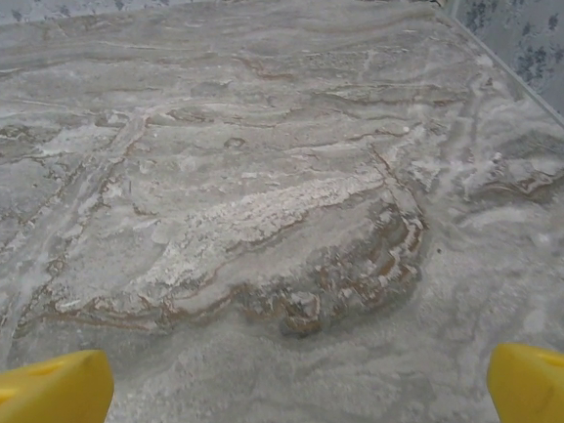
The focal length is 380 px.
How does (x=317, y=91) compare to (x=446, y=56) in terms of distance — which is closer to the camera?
(x=317, y=91)

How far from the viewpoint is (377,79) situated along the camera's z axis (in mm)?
320

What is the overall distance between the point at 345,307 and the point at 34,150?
250 millimetres

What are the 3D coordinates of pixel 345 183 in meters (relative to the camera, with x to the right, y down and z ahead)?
(0.041, -0.018, 0.243)

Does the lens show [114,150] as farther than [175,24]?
No

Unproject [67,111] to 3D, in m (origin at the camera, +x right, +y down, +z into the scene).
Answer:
(-0.173, -0.081, 0.315)

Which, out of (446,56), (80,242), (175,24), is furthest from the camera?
(175,24)

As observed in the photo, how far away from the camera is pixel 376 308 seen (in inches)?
7.33

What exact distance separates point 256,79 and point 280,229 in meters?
0.165

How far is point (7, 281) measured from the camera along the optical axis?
21.0 cm

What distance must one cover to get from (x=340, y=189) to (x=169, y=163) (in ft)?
0.389

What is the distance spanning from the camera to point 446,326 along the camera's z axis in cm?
17.7

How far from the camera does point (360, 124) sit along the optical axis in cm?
28.2

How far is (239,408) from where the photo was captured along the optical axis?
0.160 m

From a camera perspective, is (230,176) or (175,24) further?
(175,24)

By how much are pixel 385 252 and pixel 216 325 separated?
9.7cm

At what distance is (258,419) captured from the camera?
15.7 centimetres

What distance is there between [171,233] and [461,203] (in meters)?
0.174

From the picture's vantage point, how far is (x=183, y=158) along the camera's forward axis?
0.268 m

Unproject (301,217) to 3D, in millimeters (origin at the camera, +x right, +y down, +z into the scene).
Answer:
(12, 4, 227)

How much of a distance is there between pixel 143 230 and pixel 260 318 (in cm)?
9.3

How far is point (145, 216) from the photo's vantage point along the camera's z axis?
0.773 ft

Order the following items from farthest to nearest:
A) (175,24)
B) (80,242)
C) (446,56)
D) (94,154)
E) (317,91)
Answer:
(175,24), (446,56), (317,91), (94,154), (80,242)
